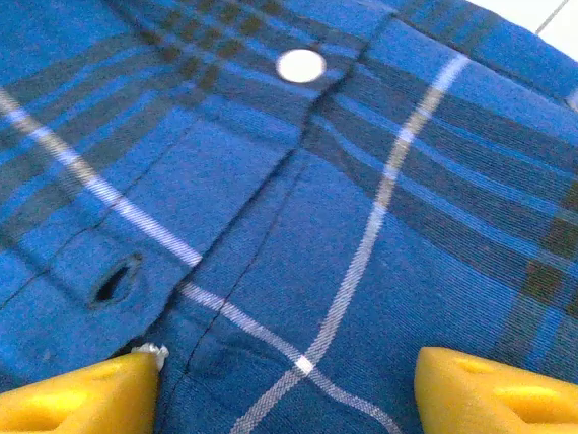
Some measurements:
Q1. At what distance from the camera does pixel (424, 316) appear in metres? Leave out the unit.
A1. 0.102

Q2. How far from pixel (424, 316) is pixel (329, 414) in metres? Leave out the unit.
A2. 0.034

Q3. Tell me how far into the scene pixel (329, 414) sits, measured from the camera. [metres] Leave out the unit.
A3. 0.095

